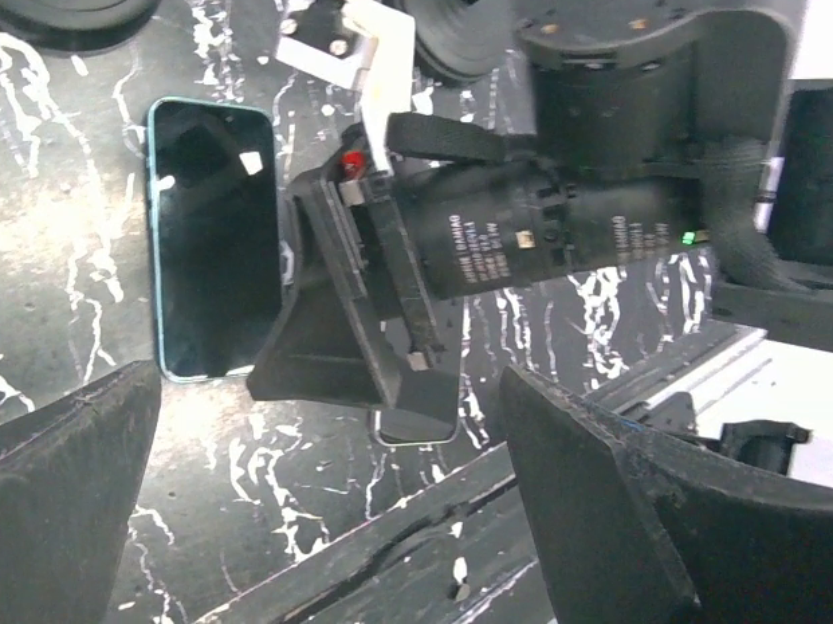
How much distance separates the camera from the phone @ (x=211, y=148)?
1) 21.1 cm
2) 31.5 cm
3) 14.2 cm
2
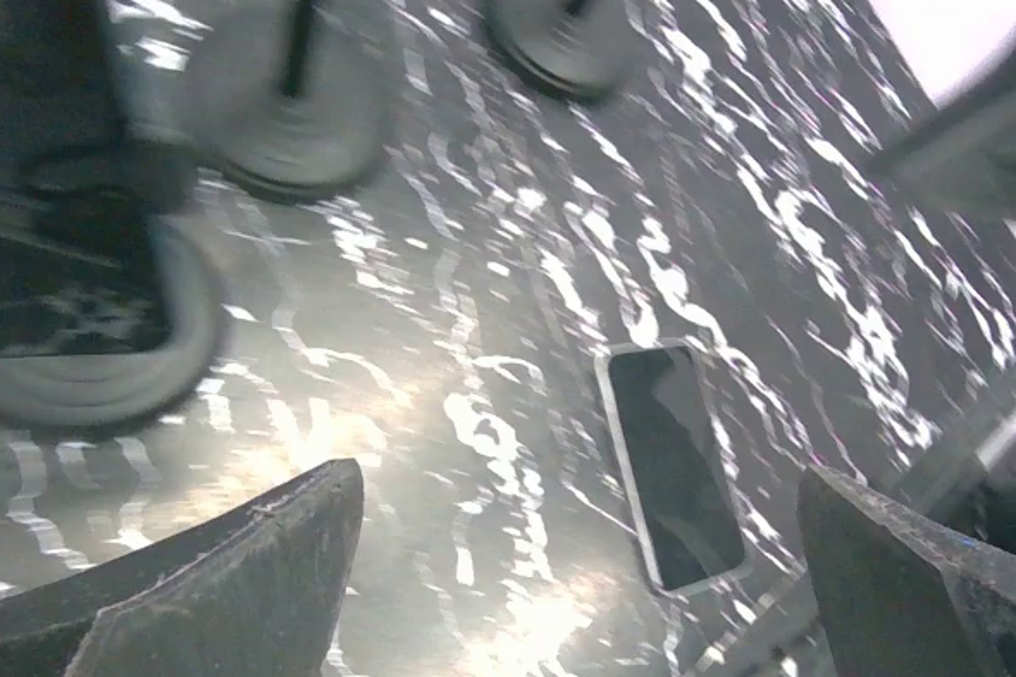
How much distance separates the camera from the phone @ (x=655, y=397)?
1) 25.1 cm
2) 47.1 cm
2
